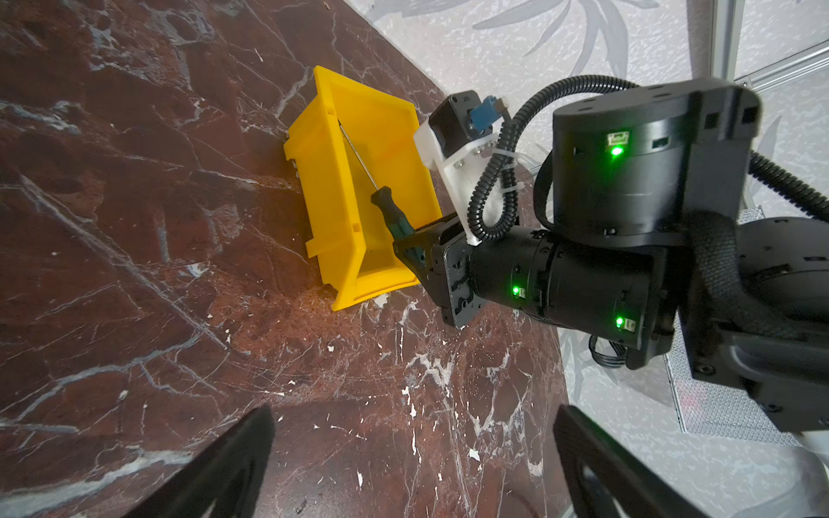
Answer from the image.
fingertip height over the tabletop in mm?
180
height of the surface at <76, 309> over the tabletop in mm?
0
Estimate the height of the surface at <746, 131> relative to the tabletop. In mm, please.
282
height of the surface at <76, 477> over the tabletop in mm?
0
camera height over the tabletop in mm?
254
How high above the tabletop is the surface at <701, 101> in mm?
272
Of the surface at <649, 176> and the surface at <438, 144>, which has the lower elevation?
surface at <438, 144>
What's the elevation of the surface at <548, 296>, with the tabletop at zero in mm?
190
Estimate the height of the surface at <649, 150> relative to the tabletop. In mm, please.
253
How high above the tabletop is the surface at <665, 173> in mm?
256
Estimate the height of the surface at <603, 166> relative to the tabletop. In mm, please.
237
